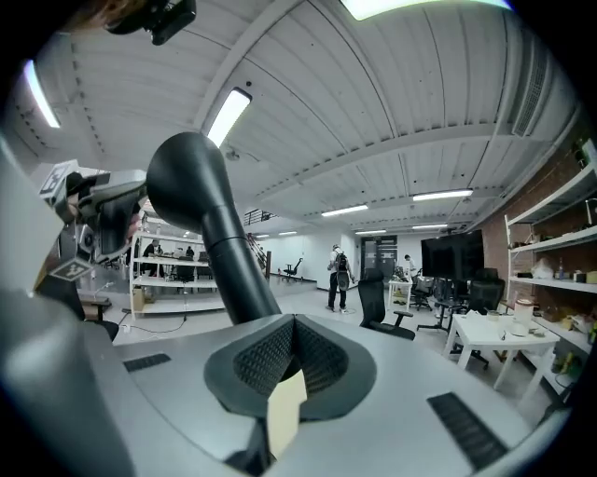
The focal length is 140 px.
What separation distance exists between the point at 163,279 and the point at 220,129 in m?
2.749

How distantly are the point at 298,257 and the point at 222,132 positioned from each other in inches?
198.30

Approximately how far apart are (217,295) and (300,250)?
3.551 m

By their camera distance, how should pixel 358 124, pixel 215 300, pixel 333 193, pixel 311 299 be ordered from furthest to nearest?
pixel 311 299 > pixel 333 193 > pixel 215 300 > pixel 358 124

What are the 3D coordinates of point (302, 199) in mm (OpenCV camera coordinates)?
(239, -1292, 3967)

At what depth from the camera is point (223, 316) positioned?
2566 mm

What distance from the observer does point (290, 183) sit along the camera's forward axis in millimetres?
2936

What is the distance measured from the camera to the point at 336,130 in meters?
1.600

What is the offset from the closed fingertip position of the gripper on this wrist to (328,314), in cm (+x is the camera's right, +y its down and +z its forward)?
(82.8, 160.8, 303.8)

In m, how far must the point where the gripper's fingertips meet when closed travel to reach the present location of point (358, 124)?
2.256

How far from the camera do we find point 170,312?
212.6 centimetres

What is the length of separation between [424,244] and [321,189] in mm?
2582

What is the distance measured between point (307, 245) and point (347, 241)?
5.205 feet

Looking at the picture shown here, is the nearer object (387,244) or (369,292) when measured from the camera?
(369,292)

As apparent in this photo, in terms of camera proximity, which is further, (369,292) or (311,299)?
(311,299)

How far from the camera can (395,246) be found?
15.981 feet

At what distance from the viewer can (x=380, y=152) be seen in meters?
1.645

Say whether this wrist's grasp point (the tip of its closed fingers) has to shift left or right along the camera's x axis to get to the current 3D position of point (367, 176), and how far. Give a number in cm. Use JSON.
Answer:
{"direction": "right", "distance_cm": 149.3}

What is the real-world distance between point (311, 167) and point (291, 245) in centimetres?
384.4

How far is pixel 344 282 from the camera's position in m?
3.241

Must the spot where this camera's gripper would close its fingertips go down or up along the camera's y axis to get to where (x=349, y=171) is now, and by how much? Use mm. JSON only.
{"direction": "up", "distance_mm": 1479}

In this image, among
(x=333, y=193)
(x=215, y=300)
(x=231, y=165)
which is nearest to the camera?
(x=231, y=165)

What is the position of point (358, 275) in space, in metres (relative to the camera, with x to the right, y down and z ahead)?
(2.658, 1.265, 5.523)

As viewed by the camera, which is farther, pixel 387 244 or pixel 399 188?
pixel 387 244

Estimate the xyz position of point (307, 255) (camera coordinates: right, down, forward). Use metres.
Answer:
(0.527, 0.448, 5.730)

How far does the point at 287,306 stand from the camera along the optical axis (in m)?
3.630

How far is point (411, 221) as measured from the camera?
4.260m
